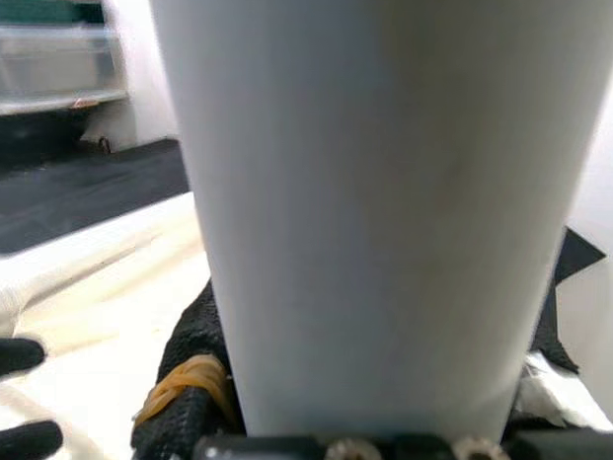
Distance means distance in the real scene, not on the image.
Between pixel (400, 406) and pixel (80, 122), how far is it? ~989 millimetres
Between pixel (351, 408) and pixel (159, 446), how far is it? ~32 millimetres
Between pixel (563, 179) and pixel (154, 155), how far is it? ~845 millimetres
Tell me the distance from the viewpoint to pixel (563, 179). ~50 millimetres
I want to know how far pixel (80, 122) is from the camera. ~866 millimetres
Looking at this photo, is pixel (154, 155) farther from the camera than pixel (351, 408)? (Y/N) Y
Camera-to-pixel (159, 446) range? ~64 millimetres
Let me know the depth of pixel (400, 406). ~61 millimetres
